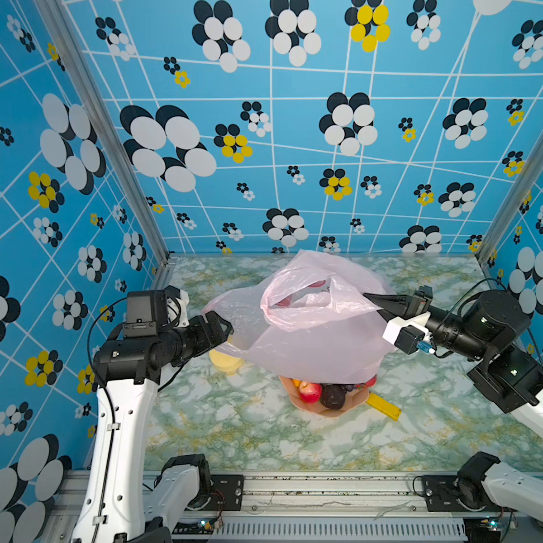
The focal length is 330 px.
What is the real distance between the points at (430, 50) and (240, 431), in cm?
102.3
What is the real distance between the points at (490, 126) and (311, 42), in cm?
52.7
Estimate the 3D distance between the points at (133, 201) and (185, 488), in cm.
83.4
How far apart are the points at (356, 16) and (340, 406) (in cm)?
89.6
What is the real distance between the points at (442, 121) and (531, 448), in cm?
86.5
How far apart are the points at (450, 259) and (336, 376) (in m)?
0.76
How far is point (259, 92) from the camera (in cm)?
85.7
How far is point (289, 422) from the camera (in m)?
0.85
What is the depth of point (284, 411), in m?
0.88
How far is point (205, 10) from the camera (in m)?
0.72
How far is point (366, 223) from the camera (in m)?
1.17
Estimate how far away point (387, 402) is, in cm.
88.0
